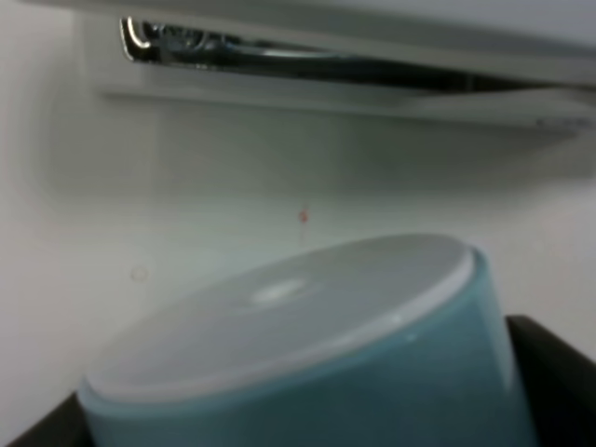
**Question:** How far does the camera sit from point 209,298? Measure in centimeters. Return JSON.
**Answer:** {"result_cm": 14.2}

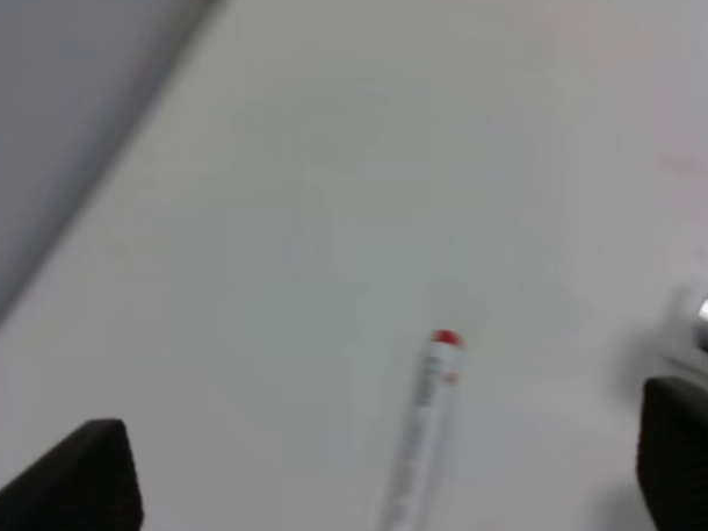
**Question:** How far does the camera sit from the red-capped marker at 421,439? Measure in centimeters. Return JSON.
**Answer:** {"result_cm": 34.0}

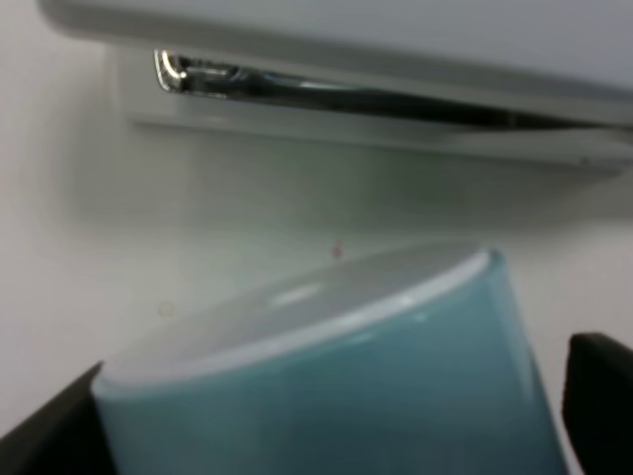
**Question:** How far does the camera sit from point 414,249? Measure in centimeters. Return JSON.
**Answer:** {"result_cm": 14.6}

